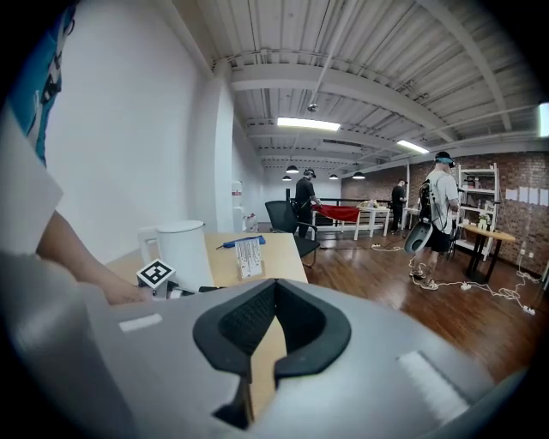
Between pixel x=232, y=230 and the jug at pixel x=180, y=249, the one that lies farther from the camera is pixel x=232, y=230.
Seen from the camera, pixel x=391, y=186 lies at a depth of 4.09 metres.
Comparing how far pixel x=216, y=217 and pixel x=269, y=173 are from the camera, the farther is pixel x=269, y=173.
Pixel x=196, y=207 lies at roughly 1.33 metres from the camera.
Of the pair pixel x=244, y=127 and pixel x=375, y=180, the one farther out is pixel x=375, y=180.
